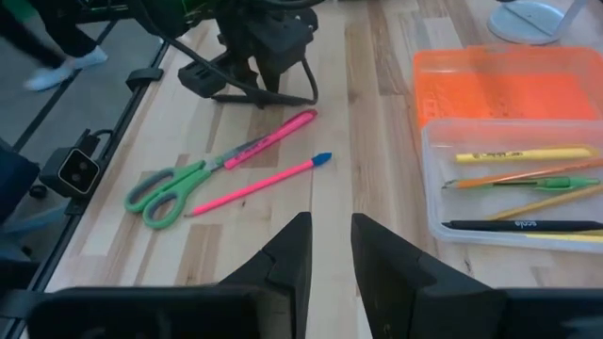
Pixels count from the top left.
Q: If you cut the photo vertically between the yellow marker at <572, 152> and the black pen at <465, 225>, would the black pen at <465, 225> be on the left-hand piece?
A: Yes.
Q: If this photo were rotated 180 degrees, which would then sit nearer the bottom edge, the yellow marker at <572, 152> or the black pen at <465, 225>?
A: The yellow marker.
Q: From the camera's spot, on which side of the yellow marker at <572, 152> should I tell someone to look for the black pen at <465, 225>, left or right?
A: Left.
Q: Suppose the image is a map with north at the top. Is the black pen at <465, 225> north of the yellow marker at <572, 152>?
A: No.
